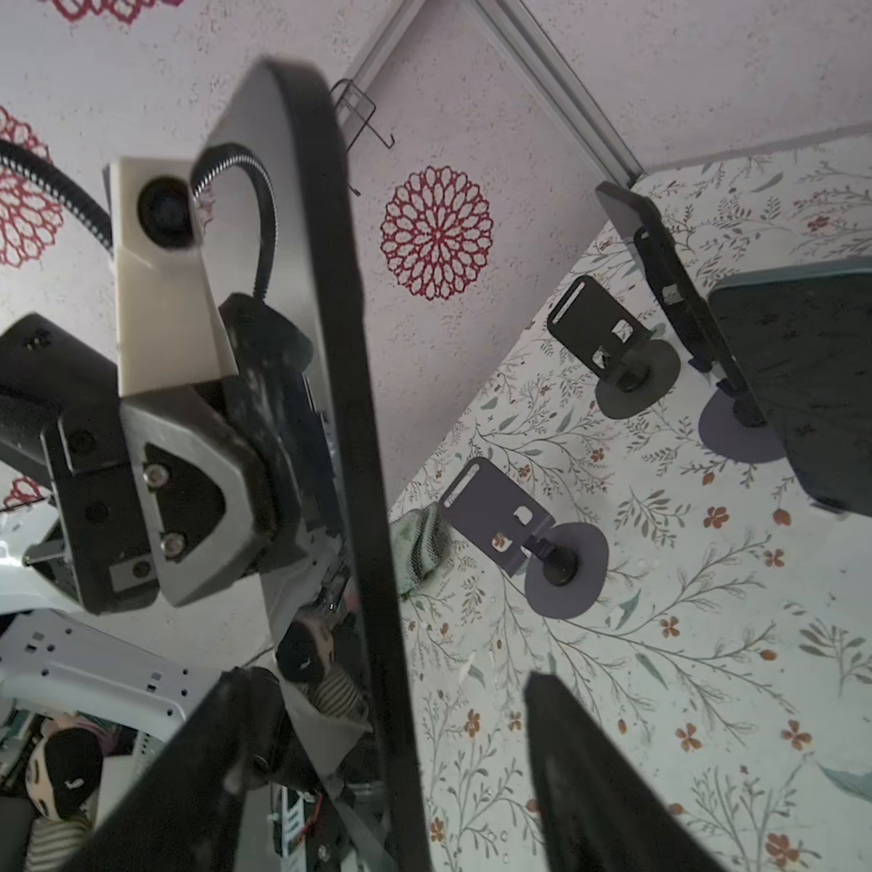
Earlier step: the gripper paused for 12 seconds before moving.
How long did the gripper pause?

The gripper paused for 12 seconds.

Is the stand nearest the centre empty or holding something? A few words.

Empty, holding nothing

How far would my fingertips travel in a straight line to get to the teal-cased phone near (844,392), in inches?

9.1 in

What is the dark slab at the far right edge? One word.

Phone

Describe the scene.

A robot workspace has a white surface covered in a floral pattern, with several dark stands on it and a phone at the right. A large dark flat slab and robot parts fill the left side. The pale walls behind are decorated with red lacy circular designs.

